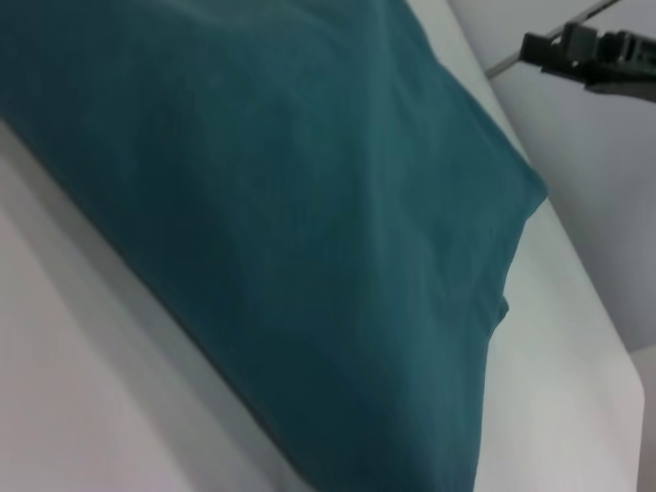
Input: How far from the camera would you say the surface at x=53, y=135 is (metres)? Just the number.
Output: 0.179
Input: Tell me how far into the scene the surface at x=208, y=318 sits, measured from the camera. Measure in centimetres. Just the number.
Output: 19.3
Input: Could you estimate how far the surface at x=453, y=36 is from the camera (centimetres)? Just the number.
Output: 71.3
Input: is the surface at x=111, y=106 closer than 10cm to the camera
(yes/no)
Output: No.
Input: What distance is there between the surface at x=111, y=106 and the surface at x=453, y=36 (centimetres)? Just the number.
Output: 60.8
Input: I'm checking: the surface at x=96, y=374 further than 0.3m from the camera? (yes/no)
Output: No.
